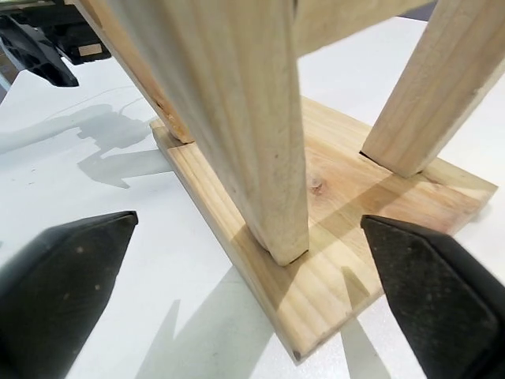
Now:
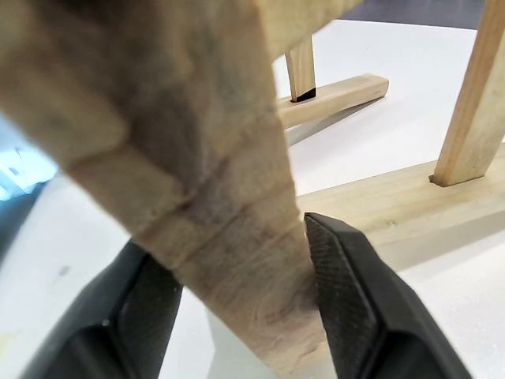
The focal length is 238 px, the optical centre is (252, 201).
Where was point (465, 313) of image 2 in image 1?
hidden
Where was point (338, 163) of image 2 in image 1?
hidden
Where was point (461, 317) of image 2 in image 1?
hidden
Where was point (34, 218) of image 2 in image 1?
out of view
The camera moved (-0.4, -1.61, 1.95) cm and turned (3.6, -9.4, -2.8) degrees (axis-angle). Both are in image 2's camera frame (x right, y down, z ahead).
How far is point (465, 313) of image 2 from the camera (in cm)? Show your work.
In image 1: hidden, so can't triangulate
Estimated depth ≈ 11.5 cm
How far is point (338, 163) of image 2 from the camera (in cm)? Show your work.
In image 1: hidden, so can't triangulate
Estimated depth ≈ 22.4 cm
